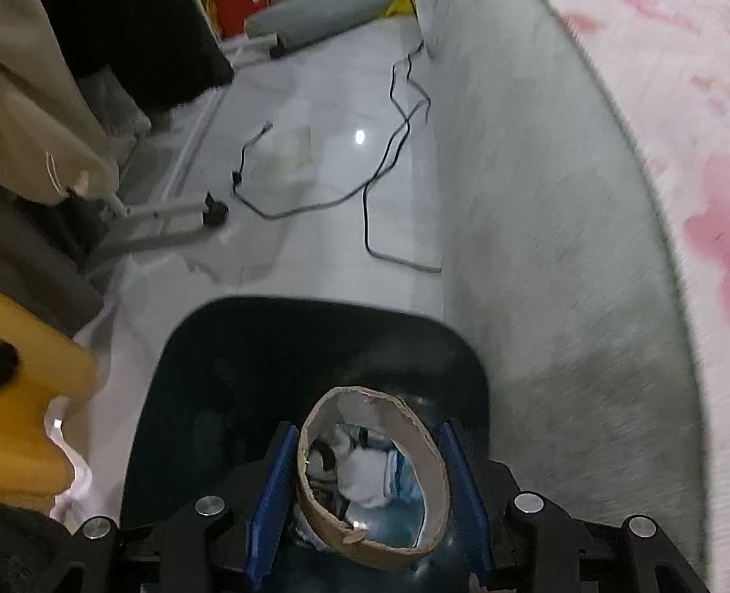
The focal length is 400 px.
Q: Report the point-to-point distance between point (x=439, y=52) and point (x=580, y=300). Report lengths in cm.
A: Around 49.1 centimeters.
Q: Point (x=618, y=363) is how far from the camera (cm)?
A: Around 9.4 centimeters.
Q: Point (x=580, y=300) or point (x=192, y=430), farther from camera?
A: Point (x=192, y=430).
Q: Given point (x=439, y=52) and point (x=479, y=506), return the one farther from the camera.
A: Point (x=439, y=52).
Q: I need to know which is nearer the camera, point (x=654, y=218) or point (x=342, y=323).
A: Point (x=654, y=218).
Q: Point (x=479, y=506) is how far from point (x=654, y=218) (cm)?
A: Around 9.6 centimeters.
